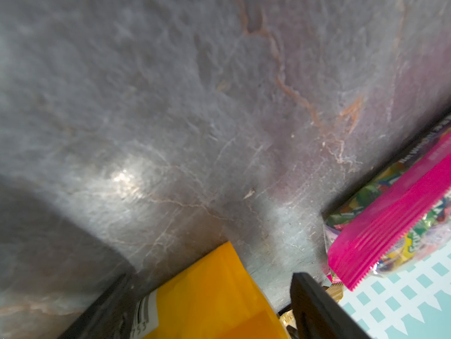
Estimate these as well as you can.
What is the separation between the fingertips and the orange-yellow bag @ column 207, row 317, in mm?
11
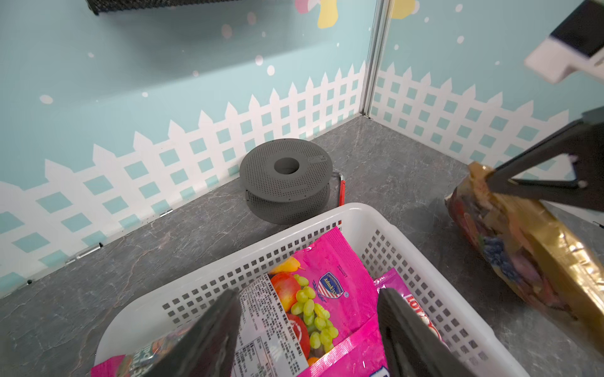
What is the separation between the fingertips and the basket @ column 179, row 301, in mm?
225
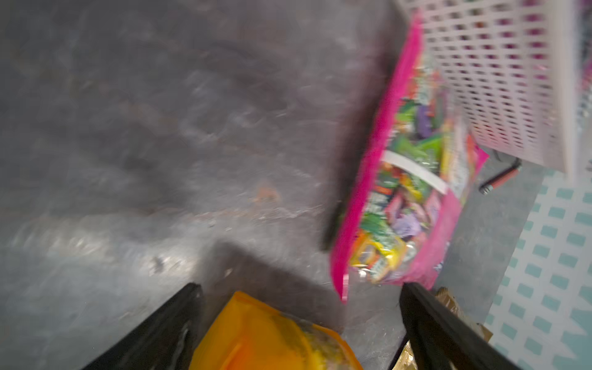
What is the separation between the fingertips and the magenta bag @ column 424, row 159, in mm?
156
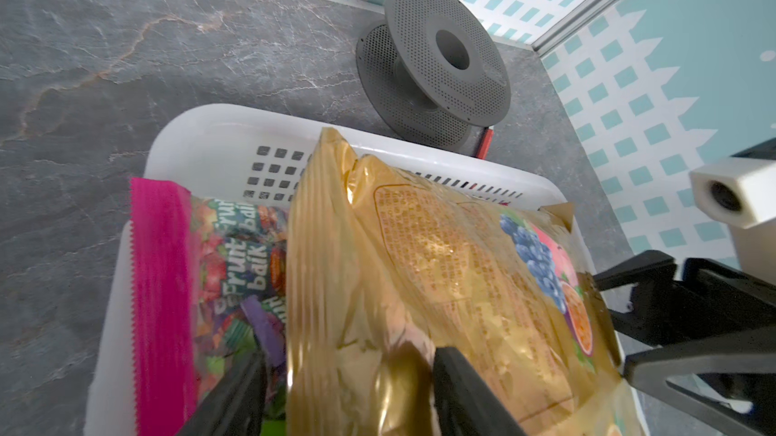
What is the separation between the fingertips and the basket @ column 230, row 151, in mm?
123
